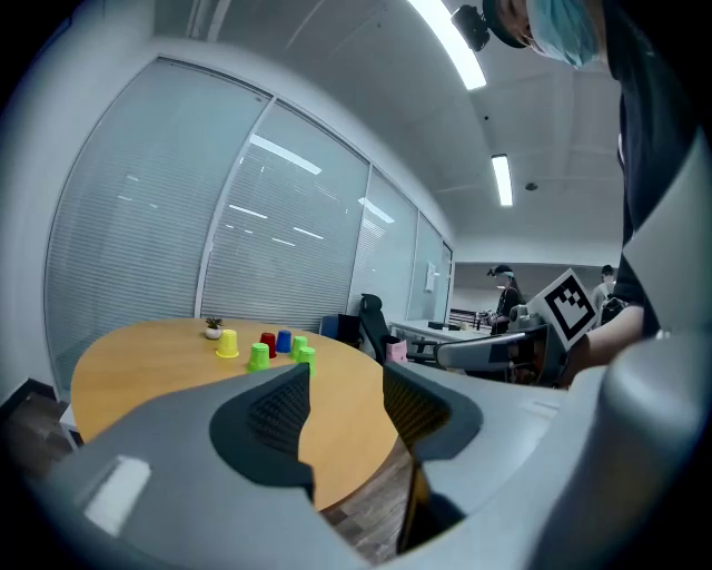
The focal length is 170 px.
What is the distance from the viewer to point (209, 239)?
2.399 feet

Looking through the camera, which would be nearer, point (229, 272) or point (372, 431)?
point (372, 431)

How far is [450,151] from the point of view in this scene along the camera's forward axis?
210.6 cm

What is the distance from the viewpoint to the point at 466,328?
1.921 m

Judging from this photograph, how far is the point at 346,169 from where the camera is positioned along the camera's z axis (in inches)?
53.80

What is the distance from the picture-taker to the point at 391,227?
6.081ft

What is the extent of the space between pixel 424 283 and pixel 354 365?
2.255m

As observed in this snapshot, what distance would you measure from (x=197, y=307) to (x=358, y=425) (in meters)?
0.964

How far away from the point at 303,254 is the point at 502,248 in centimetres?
425.2

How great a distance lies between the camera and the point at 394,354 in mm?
1247

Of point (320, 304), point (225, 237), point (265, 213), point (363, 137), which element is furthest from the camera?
point (363, 137)

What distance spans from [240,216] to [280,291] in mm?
533

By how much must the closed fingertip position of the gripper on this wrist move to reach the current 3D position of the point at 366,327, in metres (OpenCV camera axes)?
(0.089, 0.283, 1.130)

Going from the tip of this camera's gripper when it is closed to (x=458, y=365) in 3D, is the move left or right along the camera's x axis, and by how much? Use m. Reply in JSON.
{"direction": "right", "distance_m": 0.100}

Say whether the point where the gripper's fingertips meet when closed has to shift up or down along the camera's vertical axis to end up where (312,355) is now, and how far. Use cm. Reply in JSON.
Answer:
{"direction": "down", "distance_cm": 16.1}

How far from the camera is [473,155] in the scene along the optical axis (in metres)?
2.001

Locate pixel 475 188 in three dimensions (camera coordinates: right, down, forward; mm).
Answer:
(2444, -1903, 2671)

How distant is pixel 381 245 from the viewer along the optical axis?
1732 mm

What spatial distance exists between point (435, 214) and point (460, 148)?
1.214 m

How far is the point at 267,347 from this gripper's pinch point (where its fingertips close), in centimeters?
42.3

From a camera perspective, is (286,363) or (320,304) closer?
(286,363)

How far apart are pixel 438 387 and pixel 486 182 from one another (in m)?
3.958

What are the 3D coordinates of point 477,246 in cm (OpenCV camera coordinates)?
(295.9, -87.9, 343.1)

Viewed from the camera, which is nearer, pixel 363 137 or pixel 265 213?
pixel 265 213

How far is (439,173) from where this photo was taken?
8.625ft

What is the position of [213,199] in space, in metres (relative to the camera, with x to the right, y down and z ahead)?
(-0.793, -0.472, 0.724)

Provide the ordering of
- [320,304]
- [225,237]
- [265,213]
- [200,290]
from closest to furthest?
[200,290]
[225,237]
[265,213]
[320,304]
